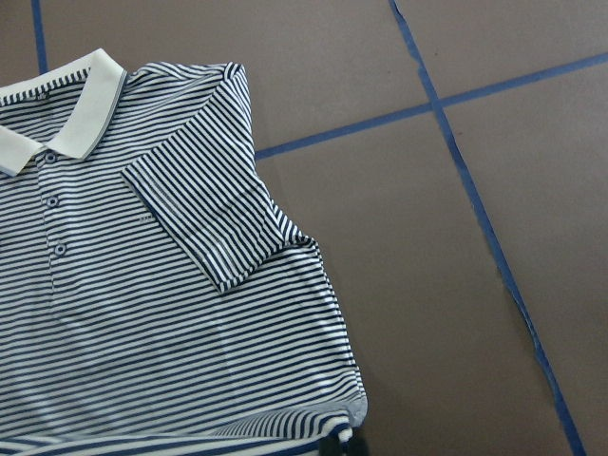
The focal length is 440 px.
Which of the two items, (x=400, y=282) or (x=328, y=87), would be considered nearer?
(x=400, y=282)

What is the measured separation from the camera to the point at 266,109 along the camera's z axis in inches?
18.32

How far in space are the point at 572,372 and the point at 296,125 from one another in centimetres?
34.2

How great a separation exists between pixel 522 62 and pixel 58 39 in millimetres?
519

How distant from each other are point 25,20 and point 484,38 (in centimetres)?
52.7

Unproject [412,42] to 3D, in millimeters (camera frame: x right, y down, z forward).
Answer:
(118, -202, 481)

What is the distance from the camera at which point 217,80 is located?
458 mm

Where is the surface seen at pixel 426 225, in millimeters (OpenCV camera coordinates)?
(116, -1, 421)

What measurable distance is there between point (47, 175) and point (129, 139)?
0.09 m

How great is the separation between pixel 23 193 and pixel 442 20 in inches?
18.96

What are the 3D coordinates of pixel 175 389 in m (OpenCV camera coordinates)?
(-0.112, 0.140, 0.379)

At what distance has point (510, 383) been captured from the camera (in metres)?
0.38

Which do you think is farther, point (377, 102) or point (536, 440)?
point (377, 102)

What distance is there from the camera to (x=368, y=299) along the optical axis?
40.4 centimetres

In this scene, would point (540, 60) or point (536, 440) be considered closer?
point (536, 440)

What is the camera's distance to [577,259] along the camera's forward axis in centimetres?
40.5

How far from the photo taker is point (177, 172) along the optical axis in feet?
1.41

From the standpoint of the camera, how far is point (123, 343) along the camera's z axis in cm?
39.3

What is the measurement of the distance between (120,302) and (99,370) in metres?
0.06

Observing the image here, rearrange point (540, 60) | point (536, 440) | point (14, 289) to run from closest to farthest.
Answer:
point (536, 440) → point (14, 289) → point (540, 60)

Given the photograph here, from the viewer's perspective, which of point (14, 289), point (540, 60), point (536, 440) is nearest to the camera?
point (536, 440)

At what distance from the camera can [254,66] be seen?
482mm

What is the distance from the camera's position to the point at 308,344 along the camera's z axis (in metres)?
0.39
